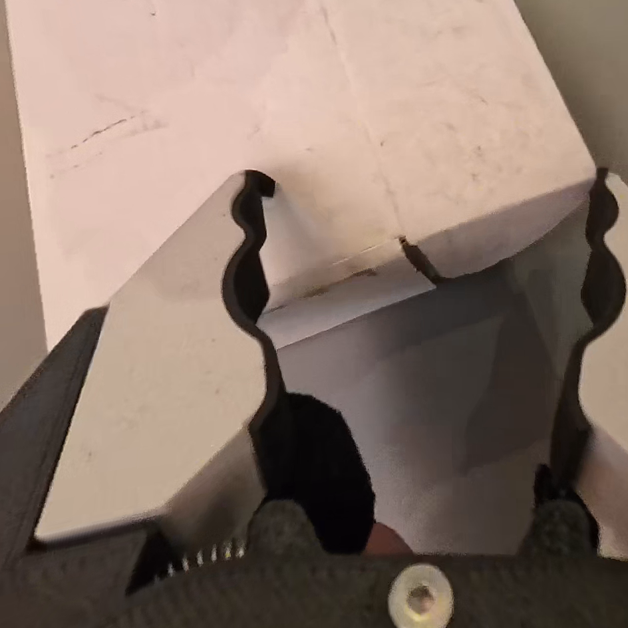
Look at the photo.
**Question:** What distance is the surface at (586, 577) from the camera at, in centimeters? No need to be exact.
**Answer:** 5cm

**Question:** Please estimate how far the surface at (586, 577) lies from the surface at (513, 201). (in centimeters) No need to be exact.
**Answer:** 9cm

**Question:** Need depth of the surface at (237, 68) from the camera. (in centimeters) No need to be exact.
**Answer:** 16cm

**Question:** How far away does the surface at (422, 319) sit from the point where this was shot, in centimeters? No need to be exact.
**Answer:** 18cm

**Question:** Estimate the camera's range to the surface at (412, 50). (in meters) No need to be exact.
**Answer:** 0.14m

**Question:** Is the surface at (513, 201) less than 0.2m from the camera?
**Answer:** Yes

